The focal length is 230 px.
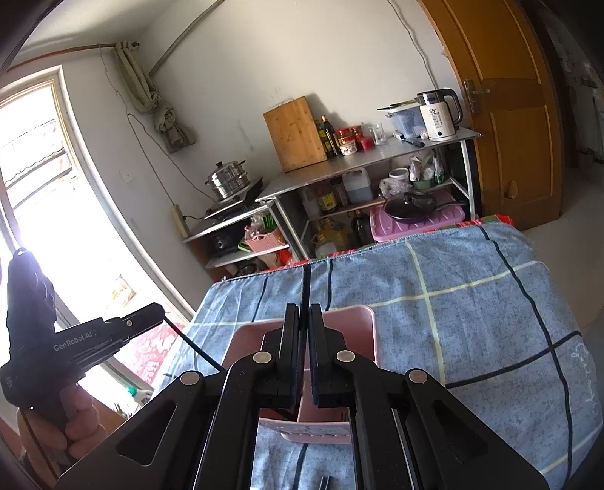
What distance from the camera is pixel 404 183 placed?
4.108 ft

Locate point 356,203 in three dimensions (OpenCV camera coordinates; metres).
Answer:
(0.354, -0.317, 1.437)

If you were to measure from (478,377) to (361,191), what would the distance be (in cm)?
132.0

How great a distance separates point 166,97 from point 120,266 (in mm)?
2934

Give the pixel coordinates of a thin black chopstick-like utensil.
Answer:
(196, 347)

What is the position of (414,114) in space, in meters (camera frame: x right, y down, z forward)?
(0.599, -0.732, 0.960)

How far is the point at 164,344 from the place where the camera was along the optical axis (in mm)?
1717

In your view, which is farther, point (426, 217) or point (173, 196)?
point (173, 196)

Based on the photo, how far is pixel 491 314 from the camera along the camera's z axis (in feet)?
0.76

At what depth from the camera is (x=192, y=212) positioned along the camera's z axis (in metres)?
1.55

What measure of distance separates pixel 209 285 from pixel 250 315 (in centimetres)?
127.1

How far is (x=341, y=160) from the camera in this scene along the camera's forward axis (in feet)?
4.00

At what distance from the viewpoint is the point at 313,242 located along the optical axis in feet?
4.97

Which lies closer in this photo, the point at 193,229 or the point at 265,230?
the point at 265,230

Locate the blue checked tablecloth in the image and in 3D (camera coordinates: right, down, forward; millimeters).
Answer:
[472,302], at (252, 72, 268)

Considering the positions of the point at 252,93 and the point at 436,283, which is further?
the point at 252,93

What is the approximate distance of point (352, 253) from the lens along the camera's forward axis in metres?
0.50

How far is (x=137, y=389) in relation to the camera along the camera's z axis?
2.991 ft

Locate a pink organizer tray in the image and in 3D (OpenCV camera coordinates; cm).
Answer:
(351, 324), at (4.6, 6.5, 20.2)

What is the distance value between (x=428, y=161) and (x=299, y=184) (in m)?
0.81
